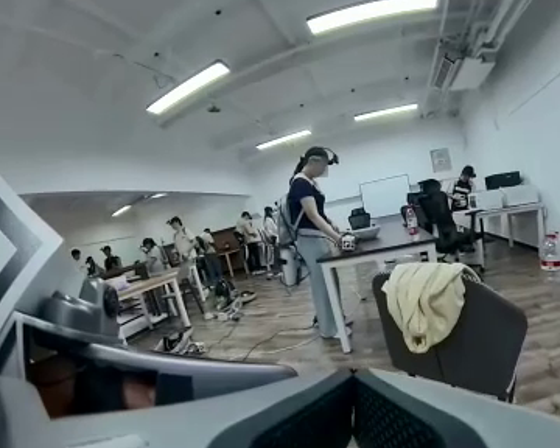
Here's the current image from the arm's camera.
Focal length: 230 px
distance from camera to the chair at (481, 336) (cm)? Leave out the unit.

34.2

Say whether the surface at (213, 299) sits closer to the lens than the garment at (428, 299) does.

no

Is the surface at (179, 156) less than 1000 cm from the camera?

yes

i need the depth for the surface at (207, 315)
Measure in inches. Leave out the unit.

128.3

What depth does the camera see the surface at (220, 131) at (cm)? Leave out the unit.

531.8

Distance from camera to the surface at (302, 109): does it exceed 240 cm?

yes

